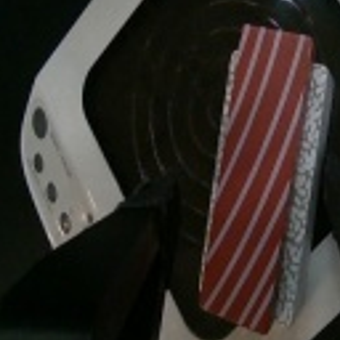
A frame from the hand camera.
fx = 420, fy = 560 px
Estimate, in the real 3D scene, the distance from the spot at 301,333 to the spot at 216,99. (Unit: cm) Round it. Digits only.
8
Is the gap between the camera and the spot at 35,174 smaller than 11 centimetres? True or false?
False
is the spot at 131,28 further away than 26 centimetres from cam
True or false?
False
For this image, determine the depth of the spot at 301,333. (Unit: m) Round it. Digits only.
0.16
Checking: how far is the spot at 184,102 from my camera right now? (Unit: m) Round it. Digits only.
0.20
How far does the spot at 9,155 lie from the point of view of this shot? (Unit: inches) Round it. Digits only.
10
